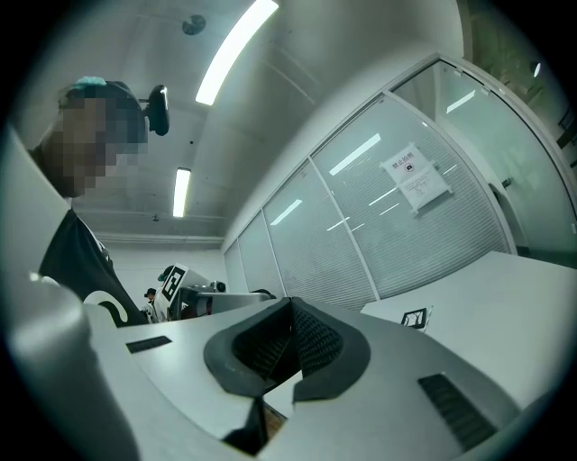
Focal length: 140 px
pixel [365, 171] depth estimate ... 1.04m.
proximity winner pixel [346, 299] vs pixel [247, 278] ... Pixel [346, 299].
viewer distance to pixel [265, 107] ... 1.75m.
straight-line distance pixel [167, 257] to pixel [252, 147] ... 3.20m.
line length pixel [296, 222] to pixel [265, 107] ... 1.97m.
